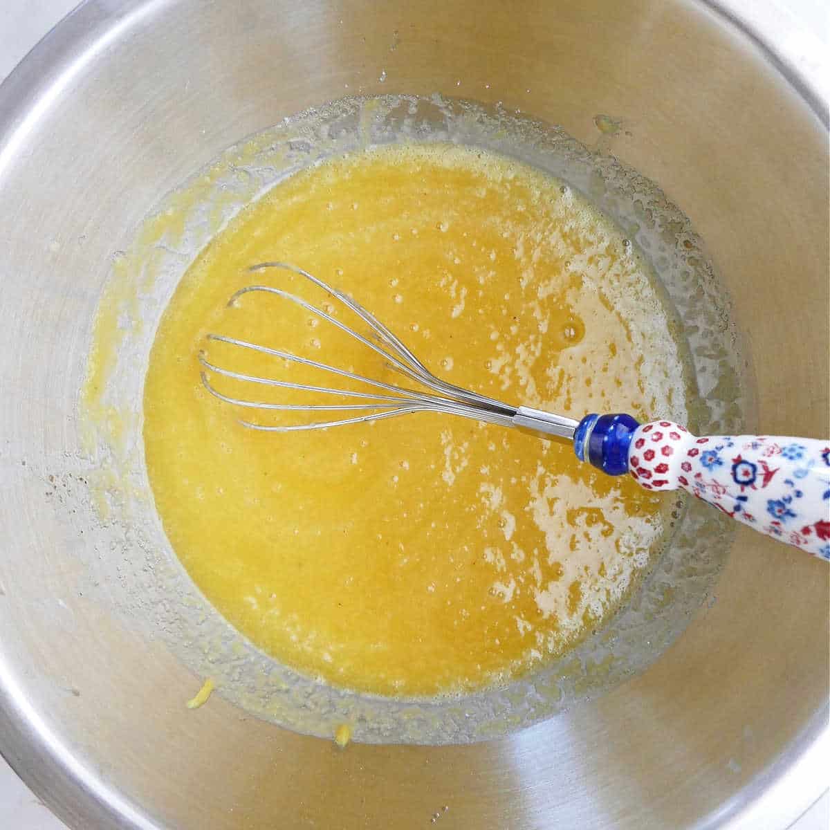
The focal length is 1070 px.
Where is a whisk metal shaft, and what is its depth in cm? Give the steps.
Pixel: (375, 389)
Endpoints: (209, 339), (574, 428)
Size in pixels = √((574 - 209)² + (428 - 339)²) = 376 px
Actual size ≈ 13.0 cm
Depth = focal length · actual size / size in pixels = 1070 · 13.0 / 376 = 37.0 cm
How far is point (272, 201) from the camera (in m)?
0.408
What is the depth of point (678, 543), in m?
0.389
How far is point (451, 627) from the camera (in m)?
0.385
